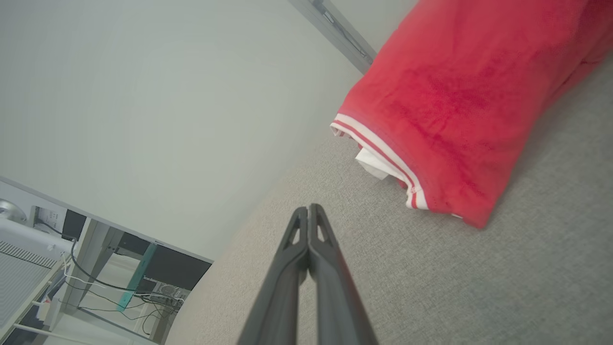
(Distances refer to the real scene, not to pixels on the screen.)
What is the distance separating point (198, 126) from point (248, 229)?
0.377 meters

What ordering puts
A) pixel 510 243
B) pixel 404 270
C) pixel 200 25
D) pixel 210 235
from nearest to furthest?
1. pixel 510 243
2. pixel 404 270
3. pixel 200 25
4. pixel 210 235

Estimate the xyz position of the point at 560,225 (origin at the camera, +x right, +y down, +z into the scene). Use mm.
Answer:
(128, 27, 111)

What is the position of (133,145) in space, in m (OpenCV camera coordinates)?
(-0.488, -0.072, 0.663)

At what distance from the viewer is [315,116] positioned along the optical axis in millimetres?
730

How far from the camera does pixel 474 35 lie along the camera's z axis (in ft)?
0.501

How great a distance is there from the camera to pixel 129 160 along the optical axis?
68.0 cm

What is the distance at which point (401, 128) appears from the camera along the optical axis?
184mm

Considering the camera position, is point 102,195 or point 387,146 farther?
point 102,195

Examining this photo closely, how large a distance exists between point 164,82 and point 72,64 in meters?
0.195

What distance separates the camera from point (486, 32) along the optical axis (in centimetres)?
14.6

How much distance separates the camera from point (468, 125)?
152 millimetres

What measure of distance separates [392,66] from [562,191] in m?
0.141

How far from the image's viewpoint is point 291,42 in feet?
2.018

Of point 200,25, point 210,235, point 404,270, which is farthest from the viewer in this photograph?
point 210,235

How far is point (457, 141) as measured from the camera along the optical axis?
15.6 centimetres

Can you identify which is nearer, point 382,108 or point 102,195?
point 382,108

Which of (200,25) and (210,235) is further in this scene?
(210,235)

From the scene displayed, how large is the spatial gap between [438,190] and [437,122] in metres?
0.048

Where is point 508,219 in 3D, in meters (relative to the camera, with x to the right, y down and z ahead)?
(0.118, 0.028, 0.132)

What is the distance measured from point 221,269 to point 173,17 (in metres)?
0.576

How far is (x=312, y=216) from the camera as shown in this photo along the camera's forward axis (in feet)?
0.305

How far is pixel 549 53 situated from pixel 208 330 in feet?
1.696
